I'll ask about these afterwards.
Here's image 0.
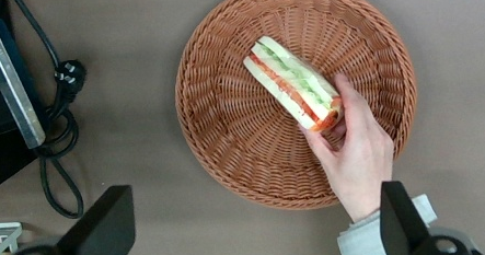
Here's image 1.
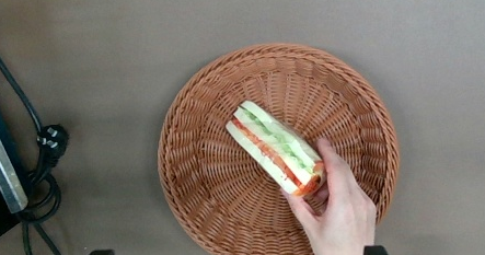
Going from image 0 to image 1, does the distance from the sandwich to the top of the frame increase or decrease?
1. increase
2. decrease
1
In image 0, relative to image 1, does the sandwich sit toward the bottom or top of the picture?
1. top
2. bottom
1
